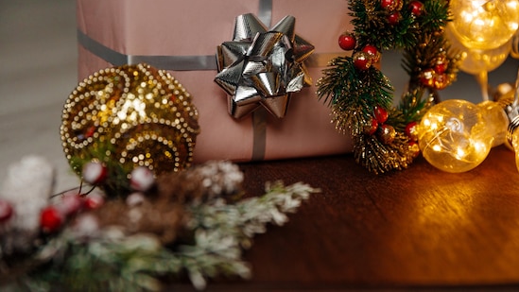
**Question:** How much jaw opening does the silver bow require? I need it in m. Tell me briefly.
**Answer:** 0.07 metres, roughly.

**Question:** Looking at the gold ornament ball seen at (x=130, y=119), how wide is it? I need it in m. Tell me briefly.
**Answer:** Looks like 0.08 metres.

